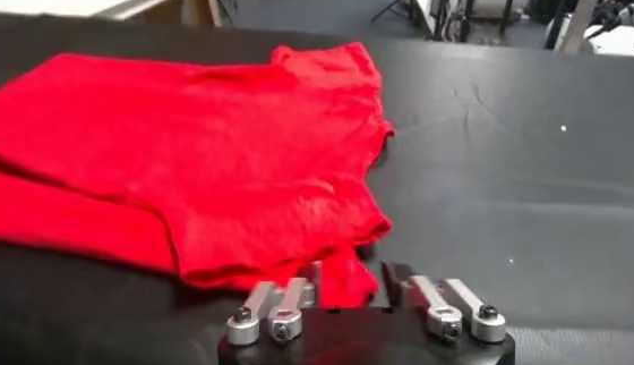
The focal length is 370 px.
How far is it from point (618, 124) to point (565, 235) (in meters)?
0.217

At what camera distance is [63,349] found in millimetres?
239

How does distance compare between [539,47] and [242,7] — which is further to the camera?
[242,7]

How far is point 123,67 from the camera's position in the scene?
1.751 feet

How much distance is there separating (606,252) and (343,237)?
0.667 feet

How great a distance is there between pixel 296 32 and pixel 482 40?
2.514 m

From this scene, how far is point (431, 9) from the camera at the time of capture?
2910 millimetres

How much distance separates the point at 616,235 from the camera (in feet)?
0.935

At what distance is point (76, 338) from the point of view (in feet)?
0.802

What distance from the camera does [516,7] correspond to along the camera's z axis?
3.239 metres

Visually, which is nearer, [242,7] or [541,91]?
[541,91]

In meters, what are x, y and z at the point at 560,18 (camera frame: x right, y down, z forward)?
(1.305, -0.874, 1.917)

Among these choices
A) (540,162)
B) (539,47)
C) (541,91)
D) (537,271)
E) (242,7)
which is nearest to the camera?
(537,271)

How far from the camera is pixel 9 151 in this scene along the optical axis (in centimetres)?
37.1

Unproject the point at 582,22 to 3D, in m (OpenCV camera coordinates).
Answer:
(1.016, -0.612, 1.367)

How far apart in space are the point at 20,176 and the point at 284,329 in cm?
33.9

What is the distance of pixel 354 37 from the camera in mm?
637

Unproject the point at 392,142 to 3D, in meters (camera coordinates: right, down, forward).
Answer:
(0.081, -0.043, 0.397)

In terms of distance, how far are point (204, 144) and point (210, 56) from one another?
0.272 meters

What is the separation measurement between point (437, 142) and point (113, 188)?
0.313 m

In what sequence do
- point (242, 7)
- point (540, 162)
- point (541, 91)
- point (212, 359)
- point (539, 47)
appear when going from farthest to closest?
point (242, 7), point (539, 47), point (541, 91), point (540, 162), point (212, 359)

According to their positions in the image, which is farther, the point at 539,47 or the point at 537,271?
the point at 539,47

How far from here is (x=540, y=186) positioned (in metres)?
0.333
